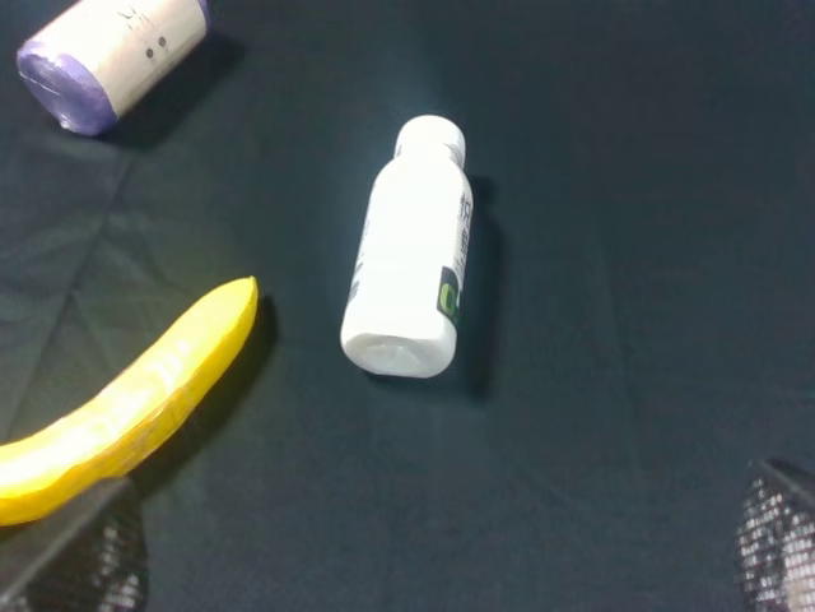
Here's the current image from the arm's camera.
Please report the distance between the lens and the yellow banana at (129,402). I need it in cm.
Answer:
35.6 cm or so.
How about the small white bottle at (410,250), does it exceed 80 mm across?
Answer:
No.
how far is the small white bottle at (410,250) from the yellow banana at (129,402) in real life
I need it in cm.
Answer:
15.3 cm or so.
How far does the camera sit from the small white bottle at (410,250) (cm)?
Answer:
Estimated at 39.8 cm.
